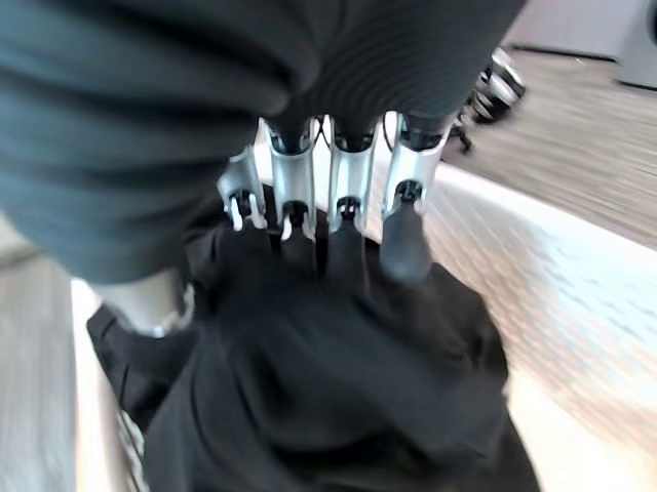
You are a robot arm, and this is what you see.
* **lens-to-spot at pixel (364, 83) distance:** 71 mm
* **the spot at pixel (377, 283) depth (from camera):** 134 mm
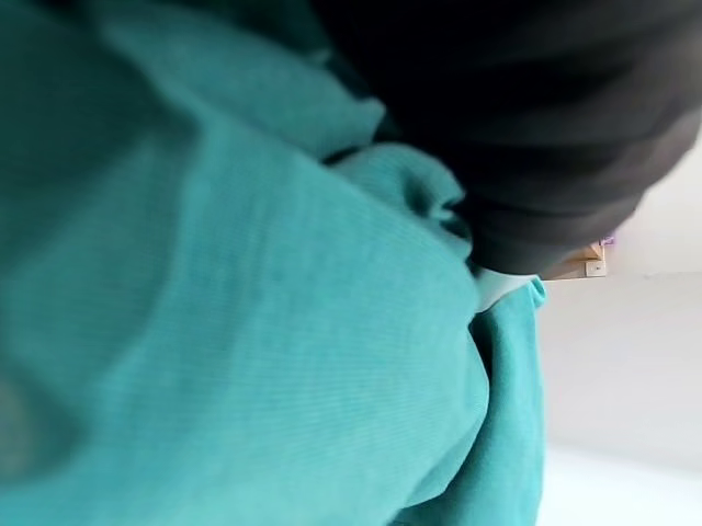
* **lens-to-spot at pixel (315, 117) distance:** 62 mm
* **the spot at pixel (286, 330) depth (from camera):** 55 mm
